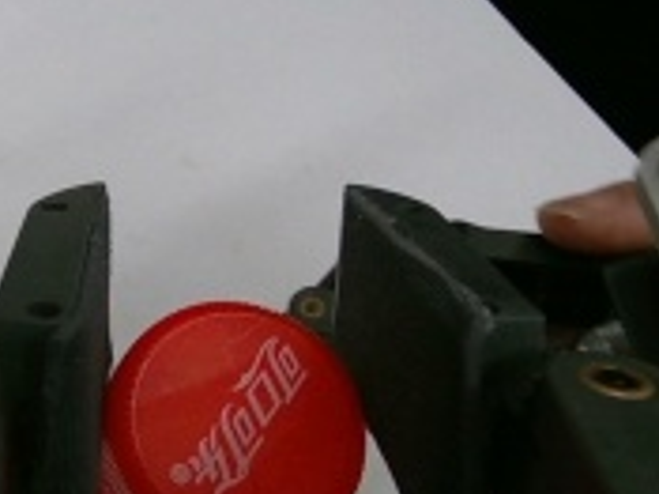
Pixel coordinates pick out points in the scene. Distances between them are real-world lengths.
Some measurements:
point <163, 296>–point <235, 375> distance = 22.2 cm
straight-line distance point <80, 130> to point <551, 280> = 21.6 cm
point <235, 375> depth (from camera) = 9.6 cm
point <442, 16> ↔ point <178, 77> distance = 17.8 cm
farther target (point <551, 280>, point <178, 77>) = point <178, 77>
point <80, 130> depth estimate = 32.4 cm
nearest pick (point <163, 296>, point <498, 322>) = point <498, 322>
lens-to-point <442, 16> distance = 47.5 cm
